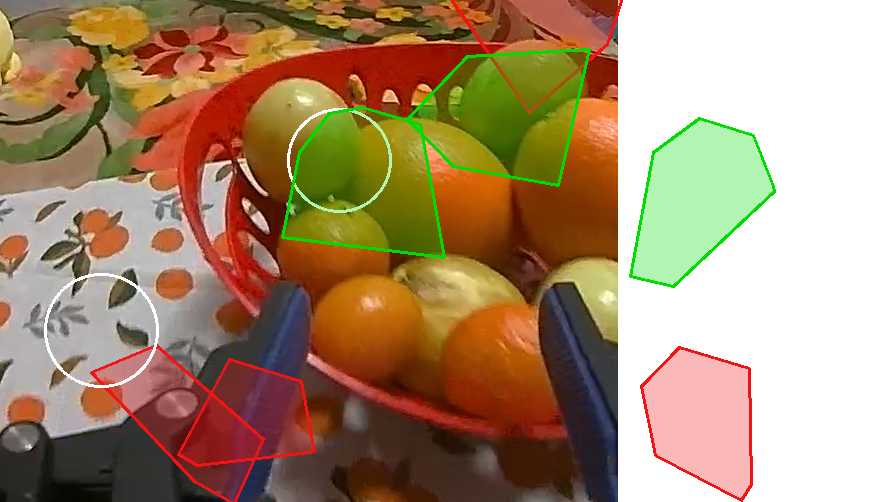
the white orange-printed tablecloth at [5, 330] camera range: 26.7 centimetres
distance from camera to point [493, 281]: 20.6 centimetres
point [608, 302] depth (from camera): 17.7 centimetres
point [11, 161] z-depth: 76.9 centimetres
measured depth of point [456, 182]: 23.2 centimetres
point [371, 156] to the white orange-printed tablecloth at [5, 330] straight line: 21.3 centimetres
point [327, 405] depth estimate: 24.3 centimetres
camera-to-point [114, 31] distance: 113.1 centimetres
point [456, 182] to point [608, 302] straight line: 8.5 centimetres
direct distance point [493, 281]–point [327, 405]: 9.2 centimetres
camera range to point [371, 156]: 24.3 centimetres
